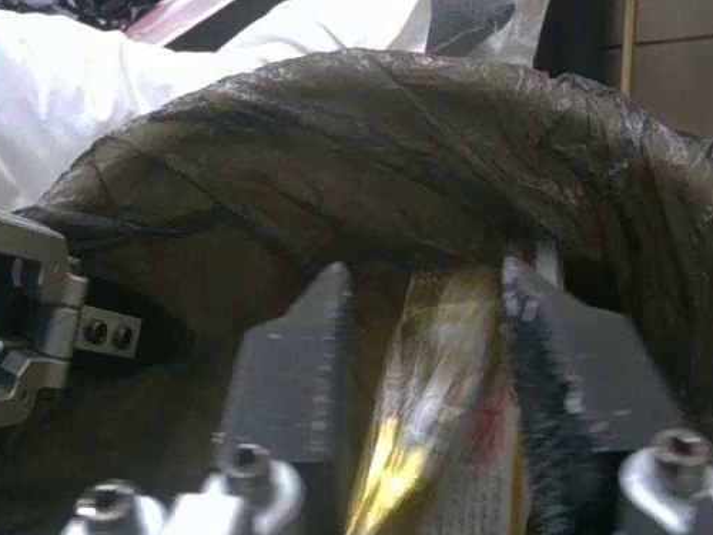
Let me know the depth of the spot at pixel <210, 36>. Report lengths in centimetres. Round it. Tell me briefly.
That's 76 centimeters.
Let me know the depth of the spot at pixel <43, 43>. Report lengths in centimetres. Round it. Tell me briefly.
That's 56 centimeters.
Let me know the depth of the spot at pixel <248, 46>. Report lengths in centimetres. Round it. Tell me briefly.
That's 73 centimeters.
